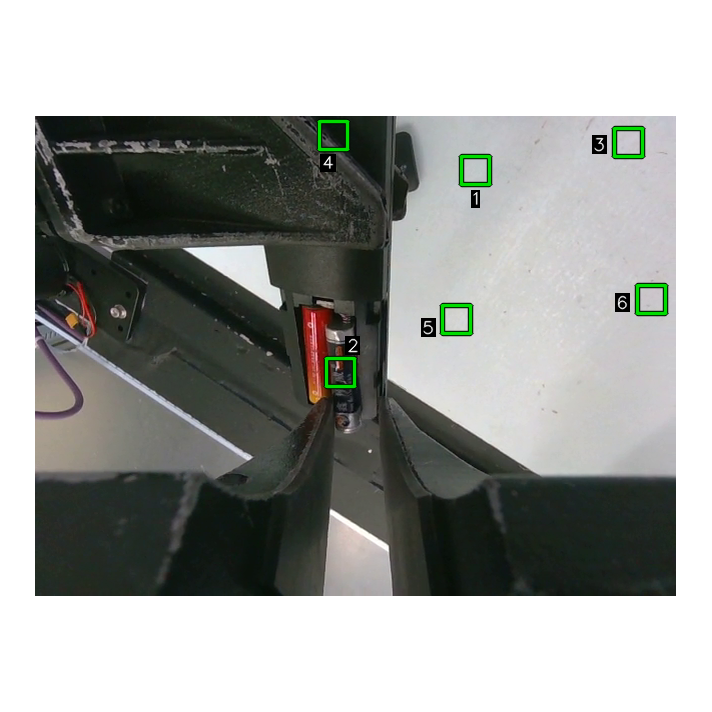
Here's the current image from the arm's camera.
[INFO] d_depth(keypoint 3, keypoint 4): 5.4 in
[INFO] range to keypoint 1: 10.2 in
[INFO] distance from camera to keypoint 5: 11.9 in
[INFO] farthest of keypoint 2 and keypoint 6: keypoint 6
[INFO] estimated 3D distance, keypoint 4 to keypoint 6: 10.2 in
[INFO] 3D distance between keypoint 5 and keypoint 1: 4.1 in
